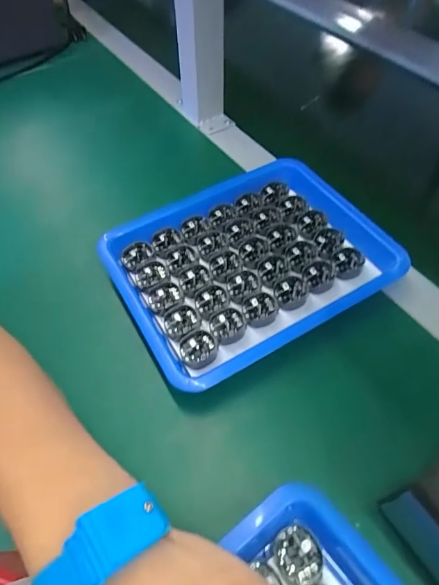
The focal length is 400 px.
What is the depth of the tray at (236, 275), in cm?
34.2
